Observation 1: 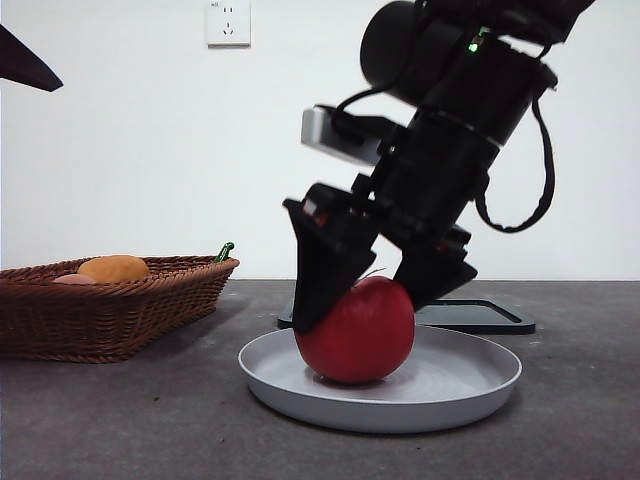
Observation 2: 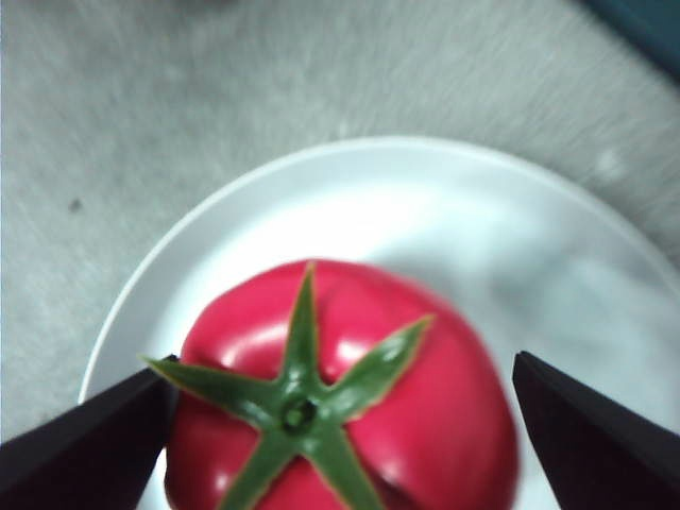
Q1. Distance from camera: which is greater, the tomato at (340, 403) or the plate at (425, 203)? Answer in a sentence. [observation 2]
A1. The plate is more distant.

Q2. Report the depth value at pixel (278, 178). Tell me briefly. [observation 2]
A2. 154 mm or so.

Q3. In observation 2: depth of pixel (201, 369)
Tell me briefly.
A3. Around 92 mm.

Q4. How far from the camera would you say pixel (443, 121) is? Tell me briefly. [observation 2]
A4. Maybe 166 mm.

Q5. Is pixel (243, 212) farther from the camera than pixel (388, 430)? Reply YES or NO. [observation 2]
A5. YES

